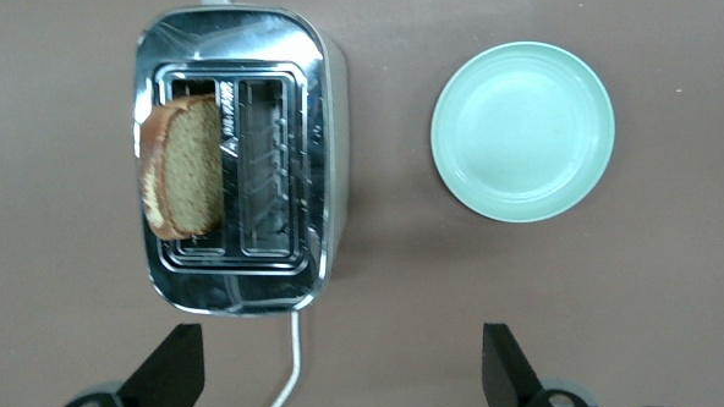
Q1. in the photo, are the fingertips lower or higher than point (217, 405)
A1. higher

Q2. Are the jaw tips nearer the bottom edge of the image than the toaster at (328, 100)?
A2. yes

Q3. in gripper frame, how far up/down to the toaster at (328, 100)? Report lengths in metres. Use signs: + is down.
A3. -0.086

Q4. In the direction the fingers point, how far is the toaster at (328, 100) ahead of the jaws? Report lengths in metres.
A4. 0.215

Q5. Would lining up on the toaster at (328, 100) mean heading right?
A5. no

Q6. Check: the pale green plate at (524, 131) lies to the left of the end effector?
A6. no

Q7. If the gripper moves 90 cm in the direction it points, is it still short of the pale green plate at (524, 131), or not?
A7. no

